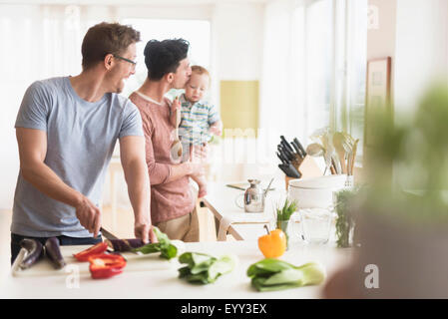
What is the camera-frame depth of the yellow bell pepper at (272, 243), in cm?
143.5
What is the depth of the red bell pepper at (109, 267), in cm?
126.0
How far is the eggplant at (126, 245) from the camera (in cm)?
144.9
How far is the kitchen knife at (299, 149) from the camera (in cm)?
272.7
